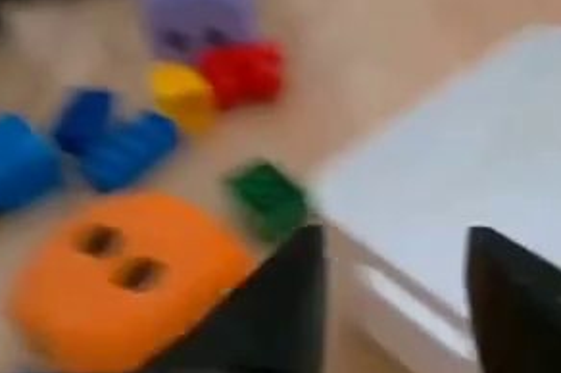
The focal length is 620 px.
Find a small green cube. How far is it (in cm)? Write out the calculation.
Pixel: (271, 198)
Opposite edges: (243, 213), (298, 186)
Size in the image = √((298 - 243)² + (213 - 186)²) = 61 px
True size ≈ 3.5 cm
Distance from the camera = focal length · true size / size in the image = 620 · 3.5 / 61 = 35.6 cm
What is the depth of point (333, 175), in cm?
27.9
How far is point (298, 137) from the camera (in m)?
0.42
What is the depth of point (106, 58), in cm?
52.6
